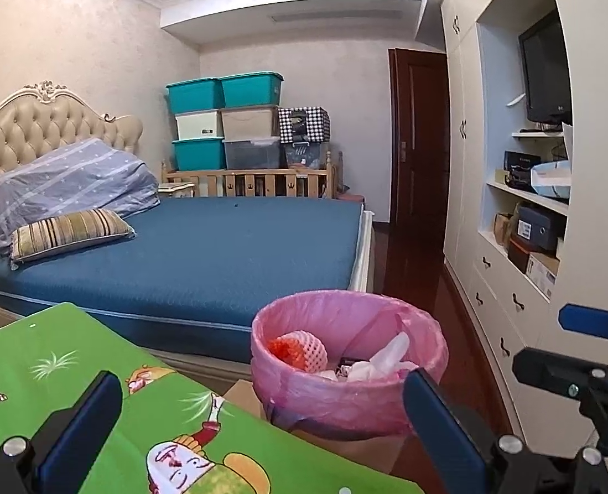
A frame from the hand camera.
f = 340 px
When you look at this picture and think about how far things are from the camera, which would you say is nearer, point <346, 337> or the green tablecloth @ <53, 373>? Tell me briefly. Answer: Looks like the green tablecloth @ <53, 373>.
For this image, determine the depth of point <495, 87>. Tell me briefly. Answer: Depth: 1.58 m.
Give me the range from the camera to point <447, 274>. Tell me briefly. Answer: 2.67 m from the camera.
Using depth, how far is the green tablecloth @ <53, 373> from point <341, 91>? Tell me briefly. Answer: That's roughly 4.03 m.
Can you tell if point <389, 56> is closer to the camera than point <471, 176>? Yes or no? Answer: No.
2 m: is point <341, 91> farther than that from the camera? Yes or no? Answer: Yes.
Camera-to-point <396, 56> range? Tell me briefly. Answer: 3.31 m from the camera.
